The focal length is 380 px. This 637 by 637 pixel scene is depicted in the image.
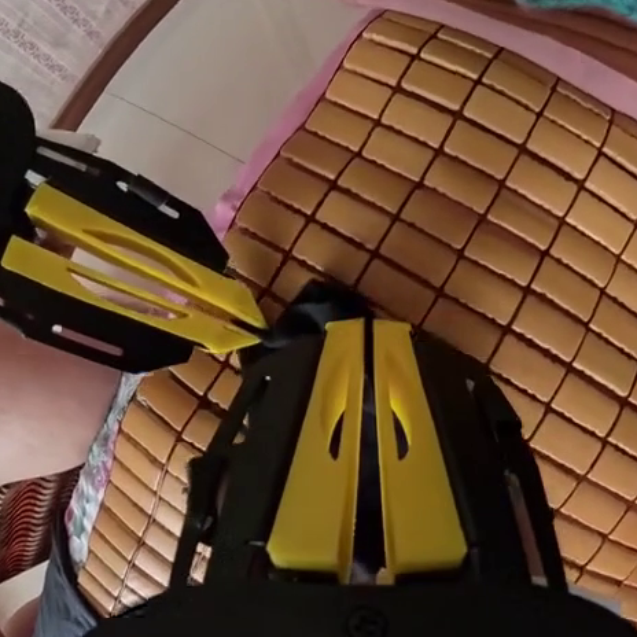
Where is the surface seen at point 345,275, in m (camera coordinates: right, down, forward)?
(0.011, -0.019, 0.167)

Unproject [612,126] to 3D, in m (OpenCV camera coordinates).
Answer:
(0.140, -0.095, 0.137)

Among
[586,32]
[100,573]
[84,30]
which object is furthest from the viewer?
[84,30]

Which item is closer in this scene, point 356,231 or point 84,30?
point 356,231

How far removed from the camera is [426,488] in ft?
0.217

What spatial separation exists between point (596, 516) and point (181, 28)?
1.103m

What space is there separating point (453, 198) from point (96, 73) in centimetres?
98.0

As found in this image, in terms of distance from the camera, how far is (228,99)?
69.4 cm

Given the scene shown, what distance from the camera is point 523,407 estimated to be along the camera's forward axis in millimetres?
145

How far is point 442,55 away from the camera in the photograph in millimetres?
157

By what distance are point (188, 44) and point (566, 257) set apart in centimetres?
94.2

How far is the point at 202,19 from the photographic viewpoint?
29.03 inches

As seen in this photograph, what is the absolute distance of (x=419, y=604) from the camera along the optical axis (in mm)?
44

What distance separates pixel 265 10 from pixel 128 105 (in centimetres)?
37.3

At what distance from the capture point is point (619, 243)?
0.453 feet

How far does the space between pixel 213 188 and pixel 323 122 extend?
22.05 inches

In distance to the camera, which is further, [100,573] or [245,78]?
[245,78]

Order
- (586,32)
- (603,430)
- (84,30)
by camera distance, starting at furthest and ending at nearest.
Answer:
(84,30), (603,430), (586,32)

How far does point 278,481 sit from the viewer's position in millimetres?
70

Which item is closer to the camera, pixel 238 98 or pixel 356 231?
pixel 356 231

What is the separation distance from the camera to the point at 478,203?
0.155m

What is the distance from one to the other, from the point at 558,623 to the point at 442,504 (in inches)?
1.17

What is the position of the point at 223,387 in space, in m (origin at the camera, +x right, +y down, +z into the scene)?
(-0.045, 0.032, 0.176)
